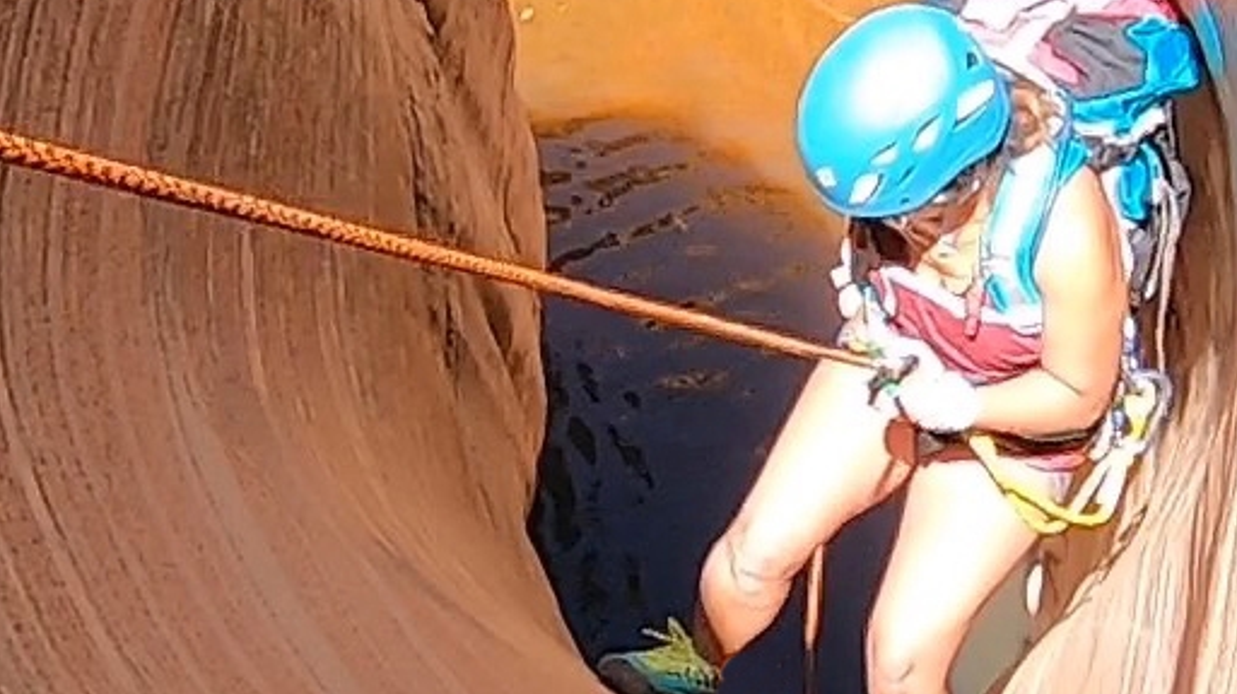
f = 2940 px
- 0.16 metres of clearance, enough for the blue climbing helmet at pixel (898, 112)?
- no
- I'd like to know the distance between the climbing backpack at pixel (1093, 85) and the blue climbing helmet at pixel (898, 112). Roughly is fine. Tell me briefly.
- Approximately 0.3 metres.
